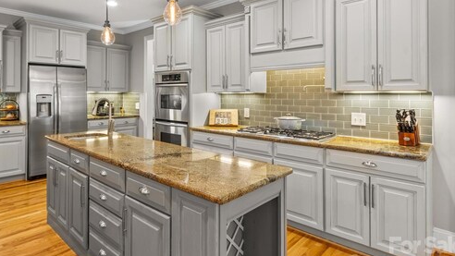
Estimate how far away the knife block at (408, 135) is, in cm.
239.6
